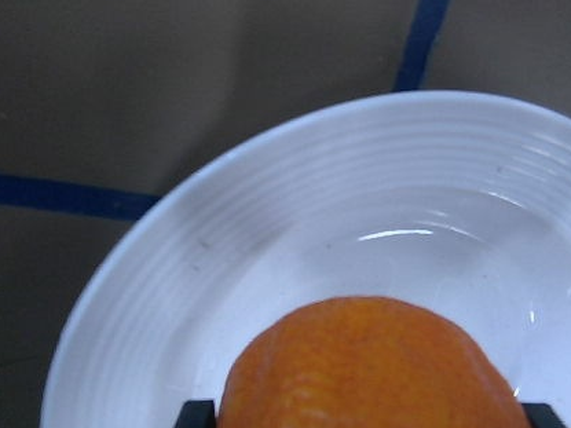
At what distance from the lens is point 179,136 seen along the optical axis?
20.0 cm

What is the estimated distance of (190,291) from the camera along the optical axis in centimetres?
18.7

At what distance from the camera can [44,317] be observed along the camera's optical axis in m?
0.213

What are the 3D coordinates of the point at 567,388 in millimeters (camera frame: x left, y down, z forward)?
(-109, 68, 242)

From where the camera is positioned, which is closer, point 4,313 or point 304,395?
point 304,395

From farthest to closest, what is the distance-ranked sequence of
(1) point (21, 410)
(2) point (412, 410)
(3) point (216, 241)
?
(1) point (21, 410), (3) point (216, 241), (2) point (412, 410)

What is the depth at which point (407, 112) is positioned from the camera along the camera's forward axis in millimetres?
175

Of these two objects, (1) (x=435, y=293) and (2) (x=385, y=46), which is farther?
(1) (x=435, y=293)

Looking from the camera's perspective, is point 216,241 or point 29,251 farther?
point 29,251

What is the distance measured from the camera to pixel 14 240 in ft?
0.663

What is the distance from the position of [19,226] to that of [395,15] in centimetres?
13.4

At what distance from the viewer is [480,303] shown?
0.234 m

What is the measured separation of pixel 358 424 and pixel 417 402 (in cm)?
1.3

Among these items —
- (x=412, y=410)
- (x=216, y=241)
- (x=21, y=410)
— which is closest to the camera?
(x=412, y=410)

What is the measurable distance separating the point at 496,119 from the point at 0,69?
0.466 feet

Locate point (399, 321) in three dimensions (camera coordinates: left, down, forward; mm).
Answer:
(-26, 24, 143)

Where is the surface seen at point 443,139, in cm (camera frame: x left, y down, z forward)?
(-4.5, -2.1, 18.2)

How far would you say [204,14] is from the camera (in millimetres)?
189

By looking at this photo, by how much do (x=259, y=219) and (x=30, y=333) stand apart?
3.60 inches

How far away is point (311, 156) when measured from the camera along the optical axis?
0.175 metres

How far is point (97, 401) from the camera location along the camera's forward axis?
19.0 cm
